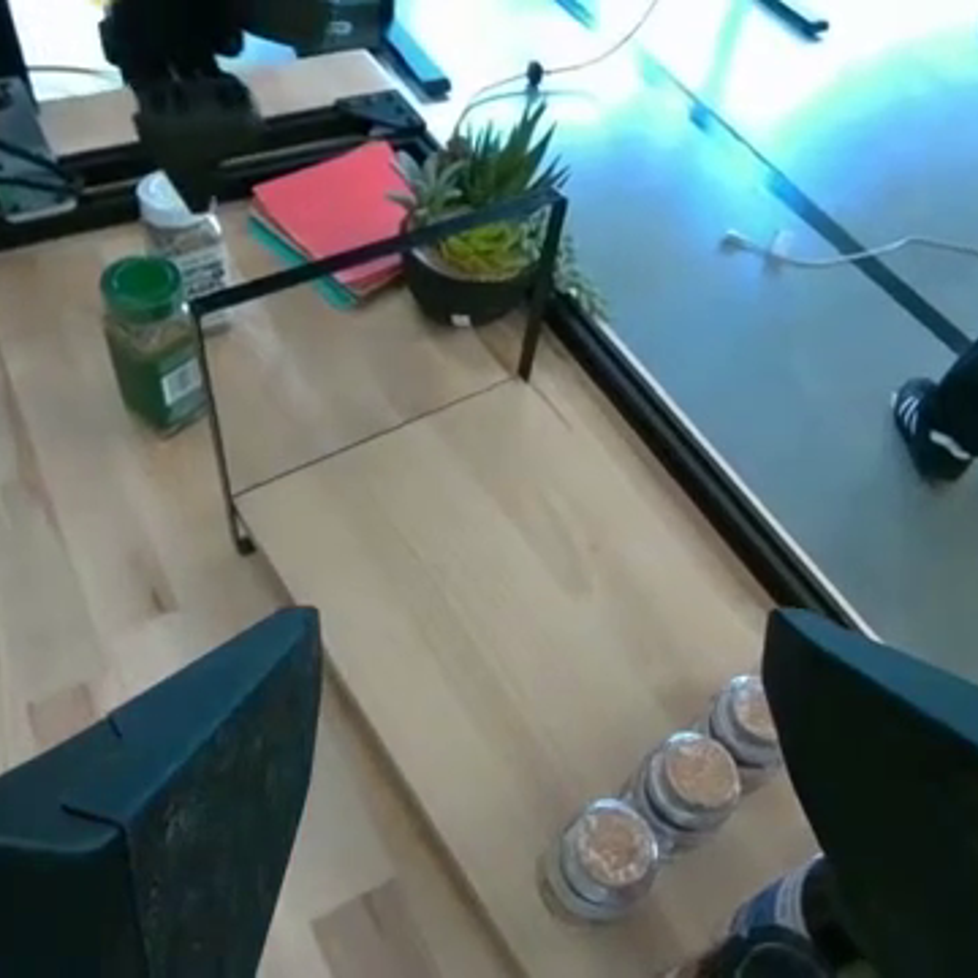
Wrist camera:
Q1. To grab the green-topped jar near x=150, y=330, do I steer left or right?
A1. left

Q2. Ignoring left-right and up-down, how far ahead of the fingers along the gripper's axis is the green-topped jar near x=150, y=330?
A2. roughly 38.9 cm

